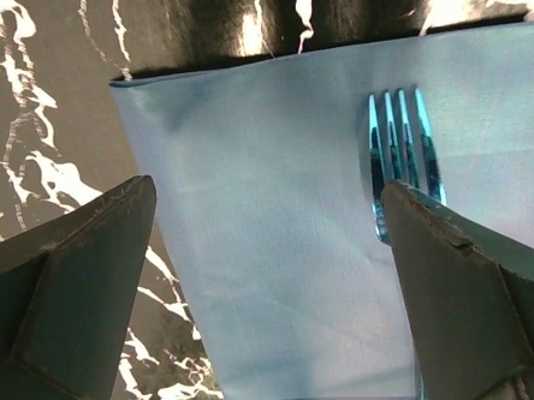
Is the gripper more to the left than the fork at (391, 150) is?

yes

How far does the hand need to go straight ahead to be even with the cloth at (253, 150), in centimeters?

~2.7 cm

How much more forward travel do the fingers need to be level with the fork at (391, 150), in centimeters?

~1.9 cm

